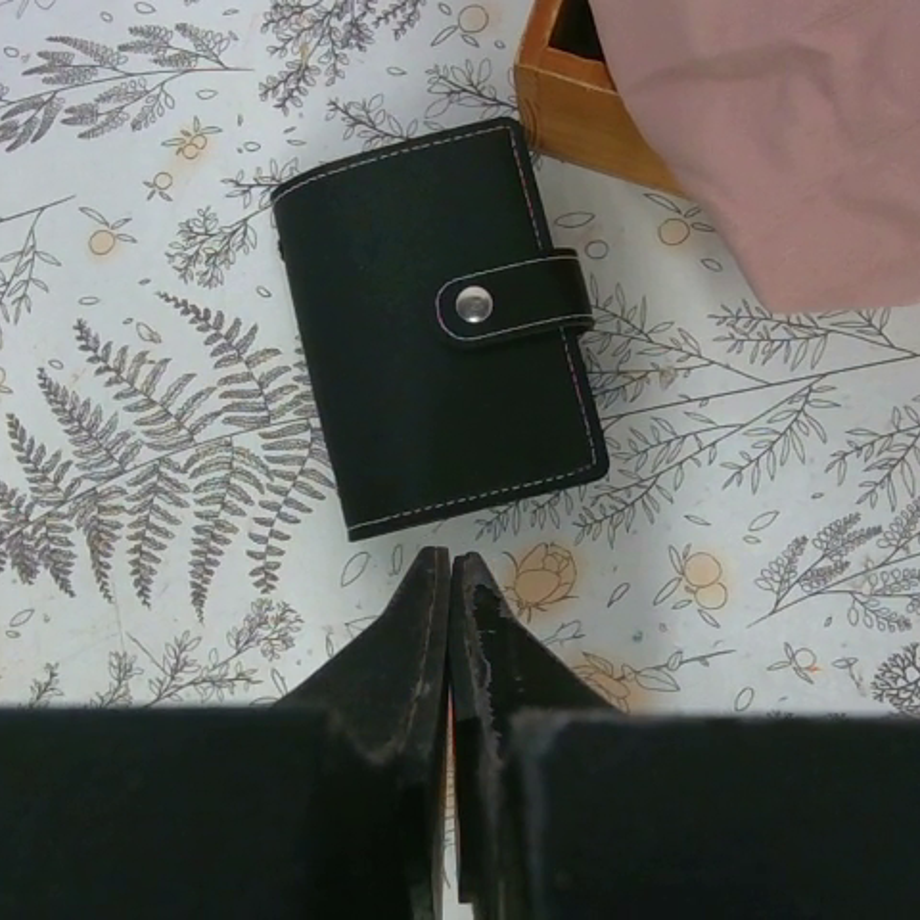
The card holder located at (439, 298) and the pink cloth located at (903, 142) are 11cm apart.
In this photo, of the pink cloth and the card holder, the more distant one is the card holder.
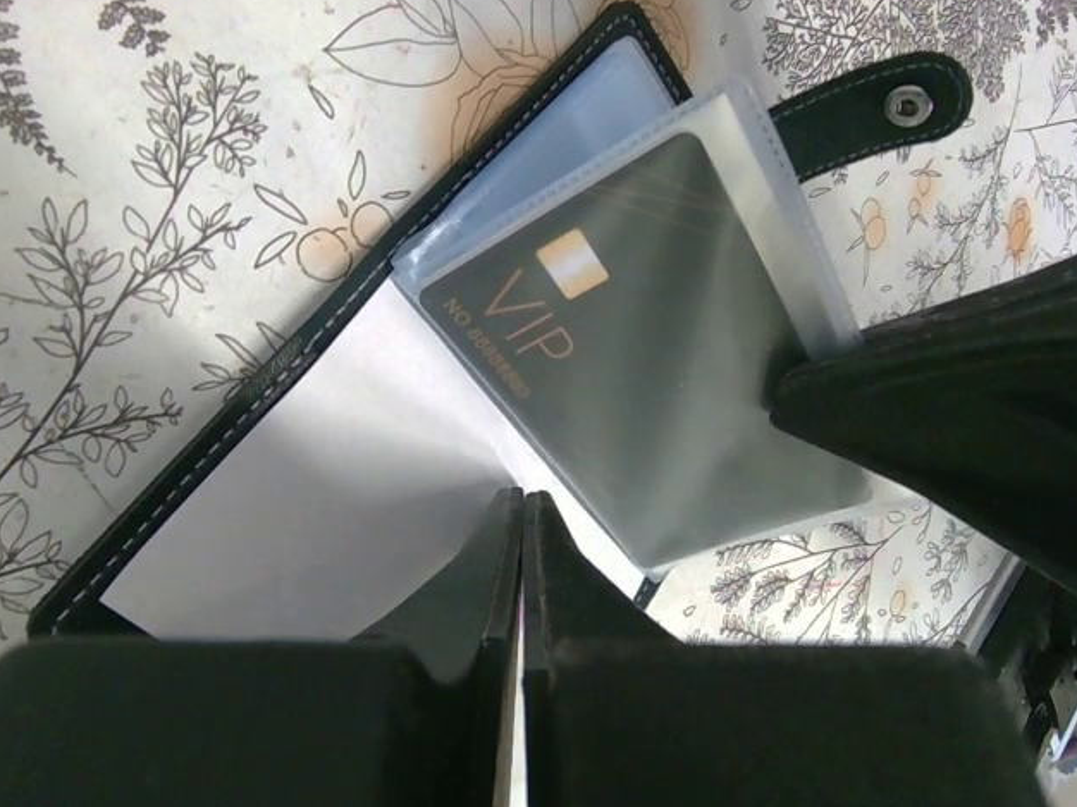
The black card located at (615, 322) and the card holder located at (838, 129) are 6cm apart.
